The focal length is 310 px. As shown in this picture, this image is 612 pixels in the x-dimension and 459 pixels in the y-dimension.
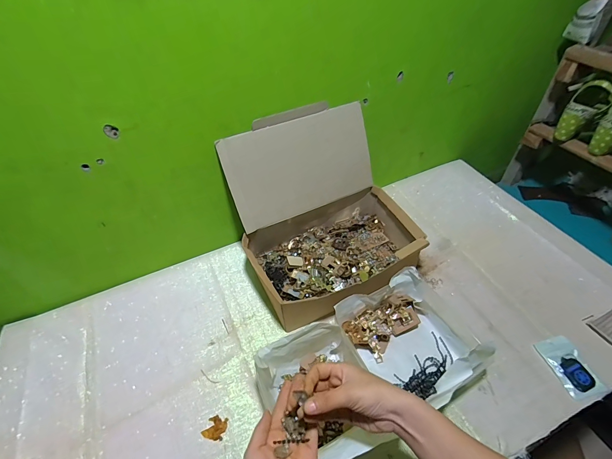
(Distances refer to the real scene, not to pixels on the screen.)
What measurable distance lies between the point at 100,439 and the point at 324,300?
42.2 cm

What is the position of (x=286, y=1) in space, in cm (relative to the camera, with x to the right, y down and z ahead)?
(-3.0, -34.8, 47.7)

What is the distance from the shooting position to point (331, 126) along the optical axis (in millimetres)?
632

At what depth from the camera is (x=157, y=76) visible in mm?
485

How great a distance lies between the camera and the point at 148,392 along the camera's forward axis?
54.6 cm

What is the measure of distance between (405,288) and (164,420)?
0.482m

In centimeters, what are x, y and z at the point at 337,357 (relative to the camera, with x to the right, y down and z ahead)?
(5.7, 23.3, 56.6)

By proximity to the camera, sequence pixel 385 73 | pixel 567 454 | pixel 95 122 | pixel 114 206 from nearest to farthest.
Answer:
pixel 95 122, pixel 114 206, pixel 385 73, pixel 567 454

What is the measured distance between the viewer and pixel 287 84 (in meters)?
0.571

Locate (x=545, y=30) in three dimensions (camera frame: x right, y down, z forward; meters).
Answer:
(0.593, -0.493, 0.773)

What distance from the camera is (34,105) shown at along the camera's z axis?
42.7 centimetres

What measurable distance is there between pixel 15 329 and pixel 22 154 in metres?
0.382

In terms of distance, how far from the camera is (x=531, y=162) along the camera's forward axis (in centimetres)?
111.0

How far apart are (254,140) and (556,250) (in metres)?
0.696

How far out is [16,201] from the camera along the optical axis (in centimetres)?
49.8

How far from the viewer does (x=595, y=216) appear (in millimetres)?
932

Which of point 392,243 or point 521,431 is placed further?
point 392,243

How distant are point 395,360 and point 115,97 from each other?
630 millimetres

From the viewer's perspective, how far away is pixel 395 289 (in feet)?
2.008

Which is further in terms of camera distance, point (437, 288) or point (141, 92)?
point (437, 288)

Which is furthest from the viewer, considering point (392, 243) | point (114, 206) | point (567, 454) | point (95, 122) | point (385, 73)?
point (567, 454)

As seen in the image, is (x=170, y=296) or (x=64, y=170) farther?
(x=170, y=296)

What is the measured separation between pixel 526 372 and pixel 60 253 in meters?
0.874
